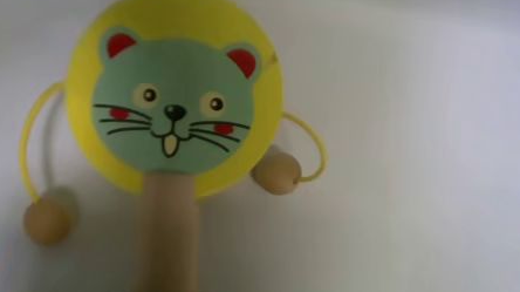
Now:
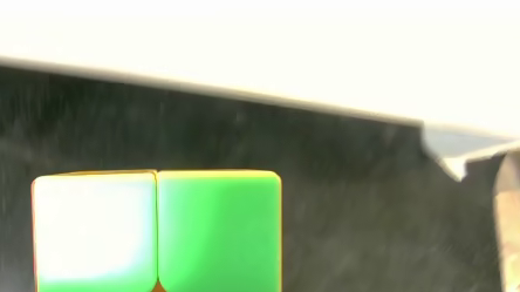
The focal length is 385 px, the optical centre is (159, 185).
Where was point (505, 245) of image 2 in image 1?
out of view
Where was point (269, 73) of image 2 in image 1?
out of view
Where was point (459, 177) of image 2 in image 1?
out of view
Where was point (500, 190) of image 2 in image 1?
out of view
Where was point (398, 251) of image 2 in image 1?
out of view
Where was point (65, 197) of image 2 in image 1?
moved
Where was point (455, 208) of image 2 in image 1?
out of view
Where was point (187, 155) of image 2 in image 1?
out of view
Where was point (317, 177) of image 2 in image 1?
out of view
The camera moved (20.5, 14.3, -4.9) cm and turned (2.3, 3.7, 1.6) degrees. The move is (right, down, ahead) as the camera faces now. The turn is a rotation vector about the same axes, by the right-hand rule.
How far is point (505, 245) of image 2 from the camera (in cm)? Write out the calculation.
Same point in image 1: out of view, so can't triangulate
Estimated depth ≈ 30.6 cm
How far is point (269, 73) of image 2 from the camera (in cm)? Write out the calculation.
Same point in image 1: out of view, so can't triangulate
Estimated depth ≈ 19.7 cm
